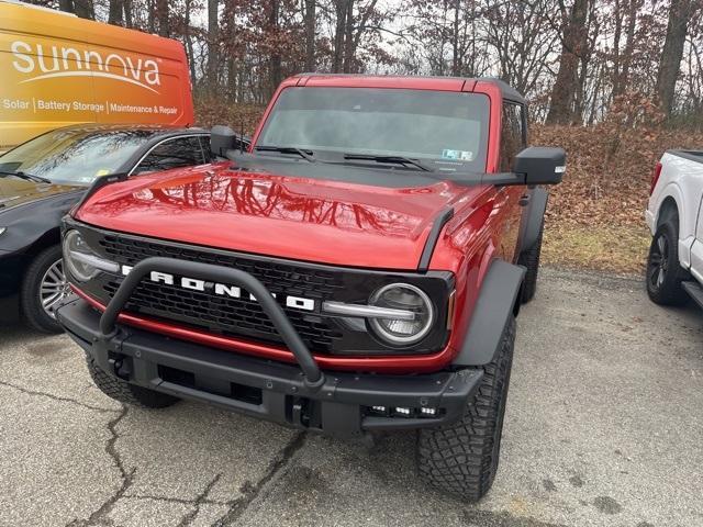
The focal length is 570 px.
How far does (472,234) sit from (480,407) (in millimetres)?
693

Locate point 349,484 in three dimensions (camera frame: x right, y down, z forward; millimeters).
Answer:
(-8, 1025, 2625)

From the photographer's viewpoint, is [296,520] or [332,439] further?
[332,439]

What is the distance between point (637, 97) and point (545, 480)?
1076cm

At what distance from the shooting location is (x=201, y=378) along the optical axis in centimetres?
220

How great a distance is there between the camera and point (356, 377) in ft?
6.73

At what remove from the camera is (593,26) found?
46.2 ft

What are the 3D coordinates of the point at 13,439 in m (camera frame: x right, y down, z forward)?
(-1.71, 0.89, 2.86)

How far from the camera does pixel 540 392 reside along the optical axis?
3.62 metres

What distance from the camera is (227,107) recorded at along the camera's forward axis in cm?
1628

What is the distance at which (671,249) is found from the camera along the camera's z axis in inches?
194

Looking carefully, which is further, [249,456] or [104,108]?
[104,108]

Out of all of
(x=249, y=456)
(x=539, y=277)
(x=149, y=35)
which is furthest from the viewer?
(x=149, y=35)

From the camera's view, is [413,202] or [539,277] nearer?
[413,202]

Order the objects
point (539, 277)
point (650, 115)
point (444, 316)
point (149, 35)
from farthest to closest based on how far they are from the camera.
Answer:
point (650, 115)
point (149, 35)
point (539, 277)
point (444, 316)

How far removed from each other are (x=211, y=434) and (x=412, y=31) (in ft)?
56.2

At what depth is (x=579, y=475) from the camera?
2.77 m

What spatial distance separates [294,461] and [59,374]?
5.82ft

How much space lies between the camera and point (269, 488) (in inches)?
101

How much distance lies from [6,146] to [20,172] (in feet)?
5.50

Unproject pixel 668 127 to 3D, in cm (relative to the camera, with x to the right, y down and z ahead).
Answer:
(743, -318, 1329)

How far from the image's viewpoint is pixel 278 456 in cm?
281

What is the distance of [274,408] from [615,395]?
2522mm
